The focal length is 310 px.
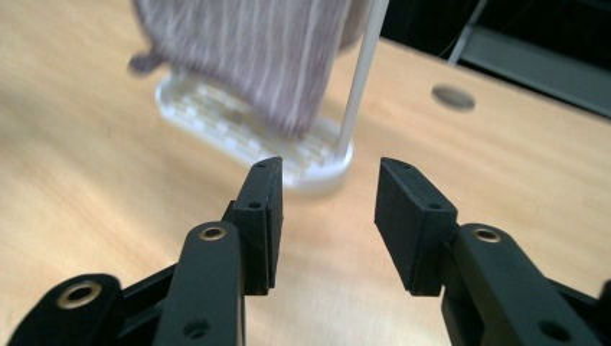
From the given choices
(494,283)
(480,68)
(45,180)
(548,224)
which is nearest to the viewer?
(494,283)

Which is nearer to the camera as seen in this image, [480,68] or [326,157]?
[326,157]

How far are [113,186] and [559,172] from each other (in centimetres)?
36.8

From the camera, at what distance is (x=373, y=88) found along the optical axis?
0.35 m

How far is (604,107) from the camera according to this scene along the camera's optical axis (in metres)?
1.28

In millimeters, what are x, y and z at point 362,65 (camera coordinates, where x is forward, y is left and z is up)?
(182, -33, 62)

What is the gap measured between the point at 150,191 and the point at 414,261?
0.604 ft

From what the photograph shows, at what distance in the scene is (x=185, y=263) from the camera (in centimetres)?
6.1

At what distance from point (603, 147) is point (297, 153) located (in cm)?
32.8

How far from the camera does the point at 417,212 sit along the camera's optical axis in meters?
0.07

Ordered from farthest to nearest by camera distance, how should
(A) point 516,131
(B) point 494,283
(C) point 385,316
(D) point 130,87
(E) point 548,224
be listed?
1. (A) point 516,131
2. (D) point 130,87
3. (E) point 548,224
4. (C) point 385,316
5. (B) point 494,283

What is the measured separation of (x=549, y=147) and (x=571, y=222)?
103 mm

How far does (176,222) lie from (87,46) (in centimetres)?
26.0

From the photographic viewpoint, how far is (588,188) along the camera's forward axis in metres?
0.27

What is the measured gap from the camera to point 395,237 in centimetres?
8.8

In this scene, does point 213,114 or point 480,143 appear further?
point 480,143

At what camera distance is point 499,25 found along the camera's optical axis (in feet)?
5.11

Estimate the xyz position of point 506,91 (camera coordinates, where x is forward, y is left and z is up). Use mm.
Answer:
(384, -249, 100)

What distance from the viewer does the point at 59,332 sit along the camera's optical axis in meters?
0.05

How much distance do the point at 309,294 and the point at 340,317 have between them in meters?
0.02

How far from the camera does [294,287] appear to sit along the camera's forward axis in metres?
0.17

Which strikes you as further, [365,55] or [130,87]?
[130,87]

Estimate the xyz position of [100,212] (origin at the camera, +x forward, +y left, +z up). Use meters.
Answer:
(0.191, 0.126, -0.025)
